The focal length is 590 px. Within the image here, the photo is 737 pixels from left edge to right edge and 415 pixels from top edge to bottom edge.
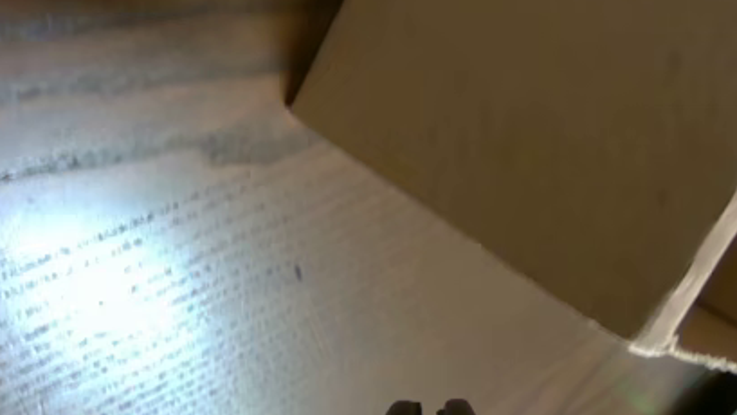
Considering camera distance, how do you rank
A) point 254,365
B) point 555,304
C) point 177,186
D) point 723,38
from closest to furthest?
point 723,38 < point 177,186 < point 254,365 < point 555,304

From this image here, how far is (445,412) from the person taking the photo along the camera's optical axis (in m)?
0.09

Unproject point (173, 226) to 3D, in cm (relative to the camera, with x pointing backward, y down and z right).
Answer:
(-14.3, 0.5, -4.5)

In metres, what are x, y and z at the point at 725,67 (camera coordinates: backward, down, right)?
(-0.089, -0.023, 0.057)

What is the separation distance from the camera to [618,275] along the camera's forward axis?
96mm

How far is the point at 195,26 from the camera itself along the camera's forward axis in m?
0.13

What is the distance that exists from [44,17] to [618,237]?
10.9cm

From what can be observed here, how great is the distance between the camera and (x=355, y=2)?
0.449ft

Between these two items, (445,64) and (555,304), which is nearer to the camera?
(445,64)

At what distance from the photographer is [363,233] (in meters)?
0.18

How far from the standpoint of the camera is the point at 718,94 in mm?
90

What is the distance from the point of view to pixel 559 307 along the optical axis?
27.3 cm

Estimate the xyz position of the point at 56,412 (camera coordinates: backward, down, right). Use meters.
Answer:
(-0.146, 0.049, -0.074)

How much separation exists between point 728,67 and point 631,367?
0.33 metres

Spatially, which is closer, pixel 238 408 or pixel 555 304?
pixel 238 408

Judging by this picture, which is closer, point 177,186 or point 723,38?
point 723,38

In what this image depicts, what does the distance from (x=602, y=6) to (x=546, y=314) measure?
192 millimetres

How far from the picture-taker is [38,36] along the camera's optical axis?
0.11 meters

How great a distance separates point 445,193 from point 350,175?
5.2 cm

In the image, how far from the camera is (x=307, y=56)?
5.62 inches

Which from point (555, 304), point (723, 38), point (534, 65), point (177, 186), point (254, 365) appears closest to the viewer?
point (723, 38)

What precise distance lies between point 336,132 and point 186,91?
0.03 metres

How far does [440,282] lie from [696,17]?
0.14 metres
